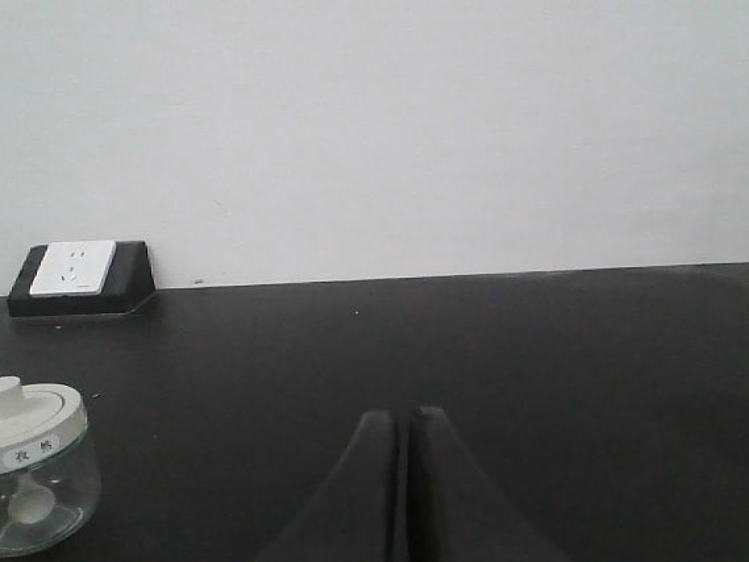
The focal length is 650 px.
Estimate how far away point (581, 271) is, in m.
0.858
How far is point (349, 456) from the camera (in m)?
0.102
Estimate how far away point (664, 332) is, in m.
0.658
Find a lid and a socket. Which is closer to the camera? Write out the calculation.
Lid: pixel (30, 421), depth: about 38.0 cm
Socket: pixel (75, 266), depth: about 81.8 cm
Depths: 38.0 < 81.8
Answer: lid
